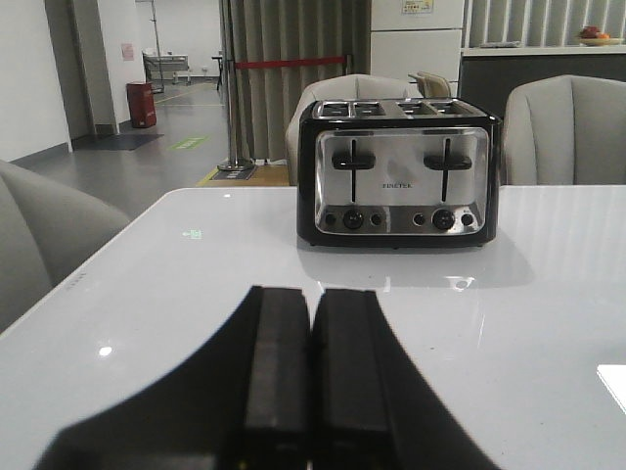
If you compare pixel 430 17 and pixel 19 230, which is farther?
pixel 430 17

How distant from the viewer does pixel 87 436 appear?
2.42 inches

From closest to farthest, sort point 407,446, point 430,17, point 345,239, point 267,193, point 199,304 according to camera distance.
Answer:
point 407,446, point 199,304, point 345,239, point 267,193, point 430,17

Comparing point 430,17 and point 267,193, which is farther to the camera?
point 430,17

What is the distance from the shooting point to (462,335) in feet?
1.50

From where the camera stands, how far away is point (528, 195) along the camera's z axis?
857 mm

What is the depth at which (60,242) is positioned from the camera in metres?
0.70

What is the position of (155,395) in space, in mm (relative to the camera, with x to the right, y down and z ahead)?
(-24, 27, 73)

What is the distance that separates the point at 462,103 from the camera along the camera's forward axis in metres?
0.73

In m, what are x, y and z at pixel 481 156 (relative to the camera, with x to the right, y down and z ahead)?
(0.207, -0.070, 0.593)

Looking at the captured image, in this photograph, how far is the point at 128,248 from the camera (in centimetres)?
67.6

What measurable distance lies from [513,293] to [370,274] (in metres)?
0.16

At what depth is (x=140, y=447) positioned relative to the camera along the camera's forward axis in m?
0.06

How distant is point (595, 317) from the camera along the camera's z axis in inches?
18.93

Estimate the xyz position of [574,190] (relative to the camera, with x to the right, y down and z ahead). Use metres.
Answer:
(0.475, -0.041, 0.881)

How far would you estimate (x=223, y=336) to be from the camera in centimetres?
9.4

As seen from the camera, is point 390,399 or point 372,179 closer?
point 390,399

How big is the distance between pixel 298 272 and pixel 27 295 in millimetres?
361

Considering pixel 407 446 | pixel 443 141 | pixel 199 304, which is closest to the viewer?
pixel 407 446

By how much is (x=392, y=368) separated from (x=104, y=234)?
754 mm

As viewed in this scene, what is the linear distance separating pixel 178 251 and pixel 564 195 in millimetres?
662

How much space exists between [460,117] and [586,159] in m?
0.94

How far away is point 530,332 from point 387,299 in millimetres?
142
